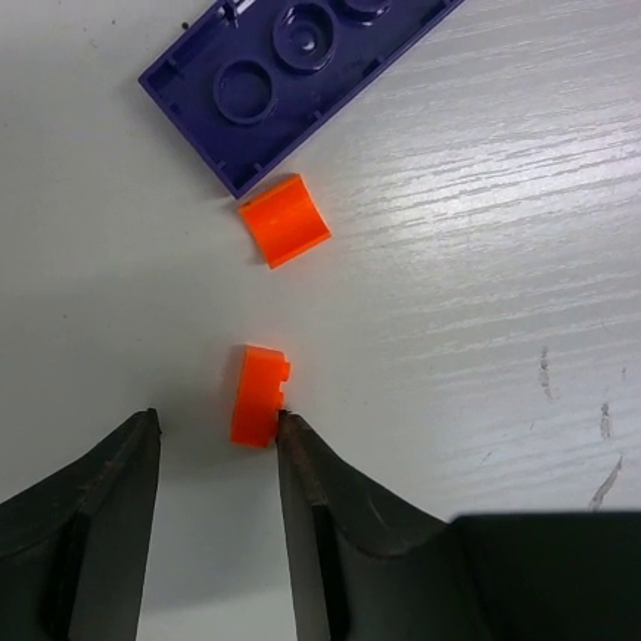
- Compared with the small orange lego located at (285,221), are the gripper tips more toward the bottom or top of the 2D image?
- bottom
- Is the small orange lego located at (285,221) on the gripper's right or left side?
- right
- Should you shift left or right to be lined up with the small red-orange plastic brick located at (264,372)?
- right
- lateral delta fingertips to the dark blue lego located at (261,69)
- 0.011 metres to the right
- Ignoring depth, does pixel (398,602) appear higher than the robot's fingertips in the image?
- no
